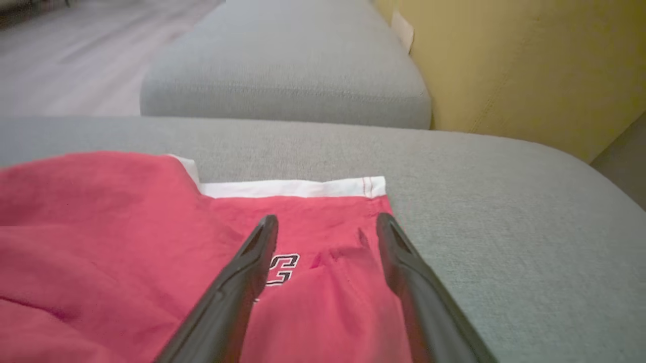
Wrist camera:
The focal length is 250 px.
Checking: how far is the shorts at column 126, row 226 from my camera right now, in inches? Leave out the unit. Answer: 5.5
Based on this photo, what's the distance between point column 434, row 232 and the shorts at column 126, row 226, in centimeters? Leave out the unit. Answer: 20.0
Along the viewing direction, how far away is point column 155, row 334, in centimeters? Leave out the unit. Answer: 10.8
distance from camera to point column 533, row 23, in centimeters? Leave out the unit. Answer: 30.9
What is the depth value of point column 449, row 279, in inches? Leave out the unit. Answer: 6.3
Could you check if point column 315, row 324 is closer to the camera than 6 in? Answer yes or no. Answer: Yes
